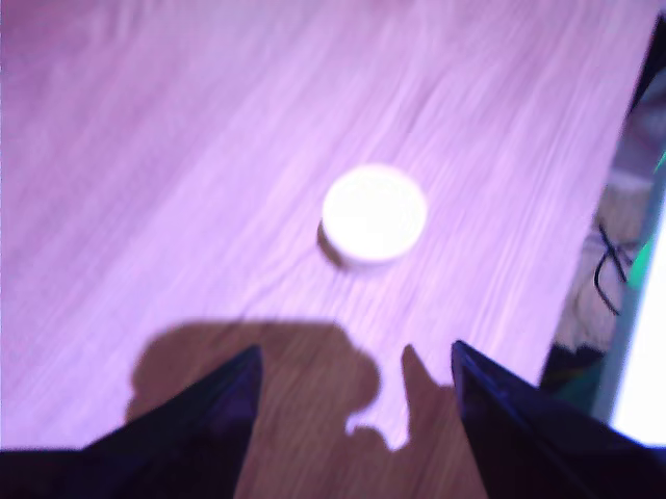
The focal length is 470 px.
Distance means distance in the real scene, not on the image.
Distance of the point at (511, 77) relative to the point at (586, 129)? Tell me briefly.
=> About 47 millimetres.
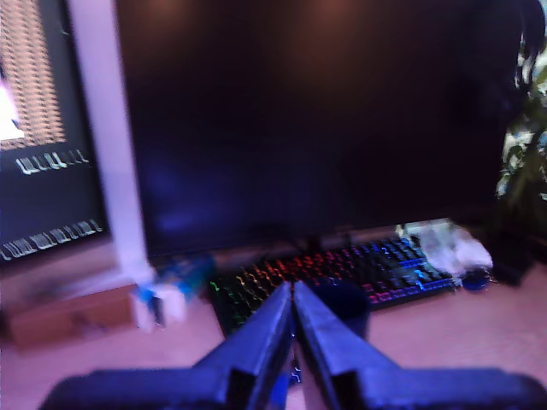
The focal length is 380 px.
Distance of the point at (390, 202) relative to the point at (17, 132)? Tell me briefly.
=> About 458 millimetres.
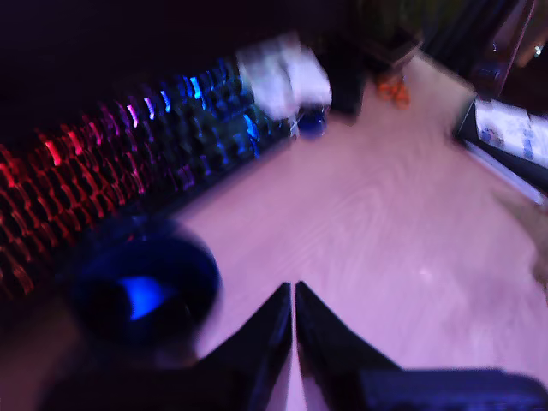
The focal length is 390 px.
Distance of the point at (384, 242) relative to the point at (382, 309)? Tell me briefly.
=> About 76 millimetres.
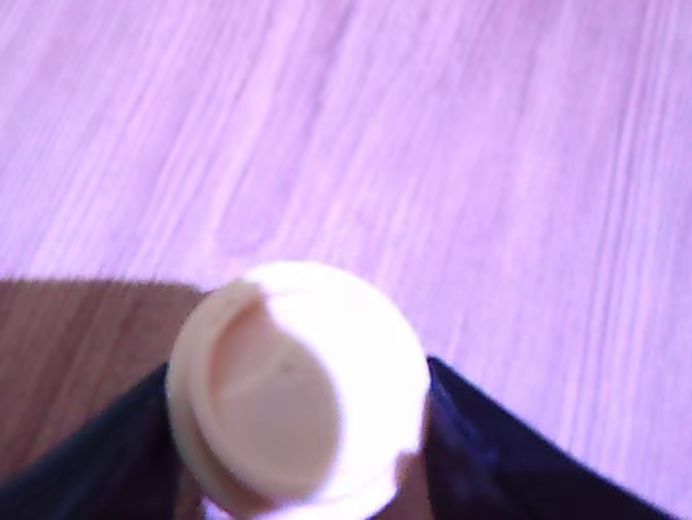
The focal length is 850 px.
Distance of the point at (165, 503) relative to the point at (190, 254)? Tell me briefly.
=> About 65 millimetres.
